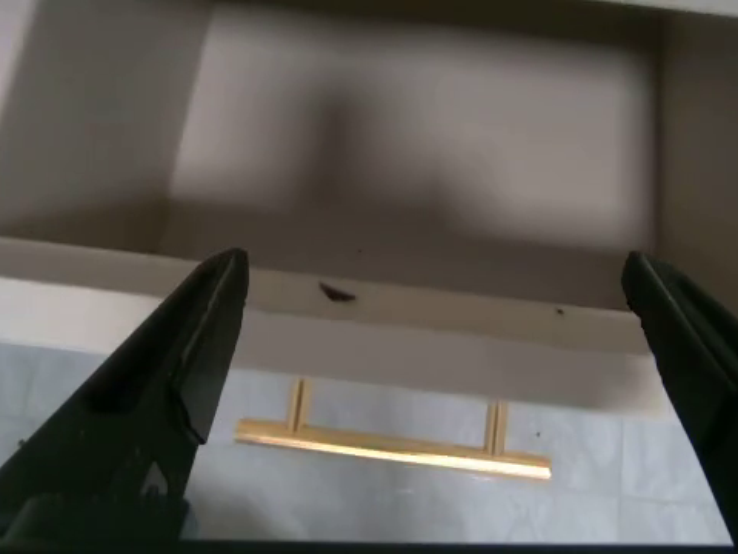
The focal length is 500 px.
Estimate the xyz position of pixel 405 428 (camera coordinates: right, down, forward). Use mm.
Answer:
(47, 196, 648)

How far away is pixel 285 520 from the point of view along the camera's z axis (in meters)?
0.637

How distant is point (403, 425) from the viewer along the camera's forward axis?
2.131 ft

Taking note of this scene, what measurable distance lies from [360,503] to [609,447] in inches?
12.86

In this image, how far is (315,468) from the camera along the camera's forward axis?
64.7 centimetres

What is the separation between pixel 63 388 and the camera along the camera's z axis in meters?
0.692

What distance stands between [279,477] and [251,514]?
0.055 m

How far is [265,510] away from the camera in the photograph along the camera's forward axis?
2.103 feet

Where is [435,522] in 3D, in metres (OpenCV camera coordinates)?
(0.085, 0.309, 0.629)

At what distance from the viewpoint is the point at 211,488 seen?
0.648 metres

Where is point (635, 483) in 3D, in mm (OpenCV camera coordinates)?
(340, 264, 618)

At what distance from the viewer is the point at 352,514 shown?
63.7 centimetres

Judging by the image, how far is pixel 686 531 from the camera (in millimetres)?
613

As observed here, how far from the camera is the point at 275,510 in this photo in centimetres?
64.0
